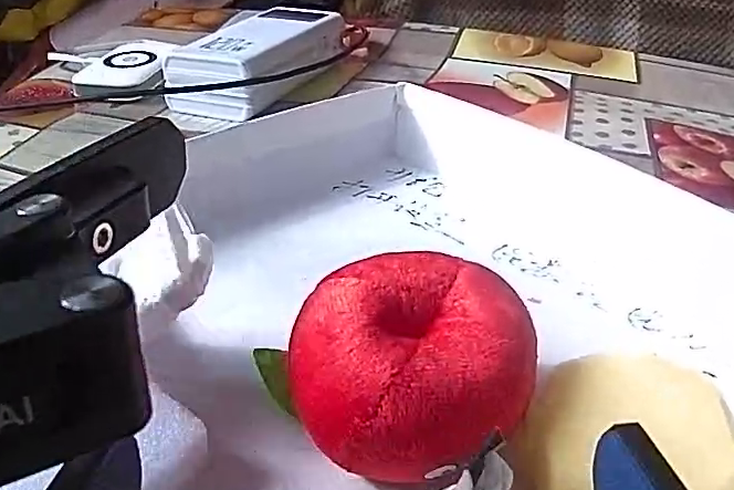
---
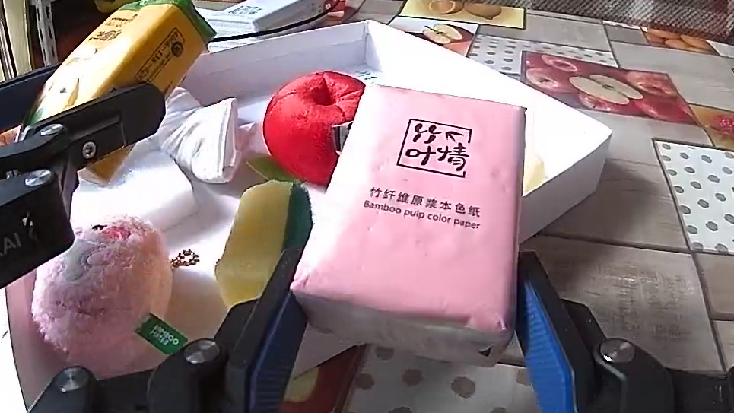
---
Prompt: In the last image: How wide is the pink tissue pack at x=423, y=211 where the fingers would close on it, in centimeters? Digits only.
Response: 5.0

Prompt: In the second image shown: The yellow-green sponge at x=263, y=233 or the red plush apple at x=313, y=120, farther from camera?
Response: red plush apple

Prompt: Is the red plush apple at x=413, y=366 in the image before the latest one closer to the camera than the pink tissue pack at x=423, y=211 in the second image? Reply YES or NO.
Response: NO

